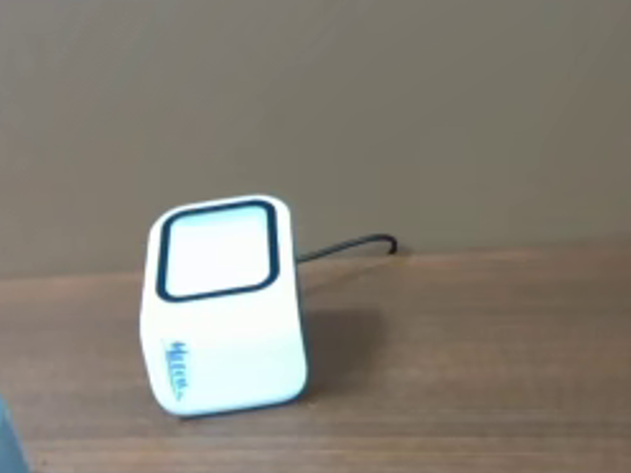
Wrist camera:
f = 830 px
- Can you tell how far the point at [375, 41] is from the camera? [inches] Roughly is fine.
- around 23 in
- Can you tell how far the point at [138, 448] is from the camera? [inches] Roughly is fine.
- around 18 in
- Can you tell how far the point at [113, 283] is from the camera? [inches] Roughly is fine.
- around 27 in
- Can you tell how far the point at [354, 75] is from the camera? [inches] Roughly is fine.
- around 23 in
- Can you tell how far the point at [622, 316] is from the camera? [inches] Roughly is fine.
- around 19 in
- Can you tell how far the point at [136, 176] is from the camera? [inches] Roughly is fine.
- around 26 in
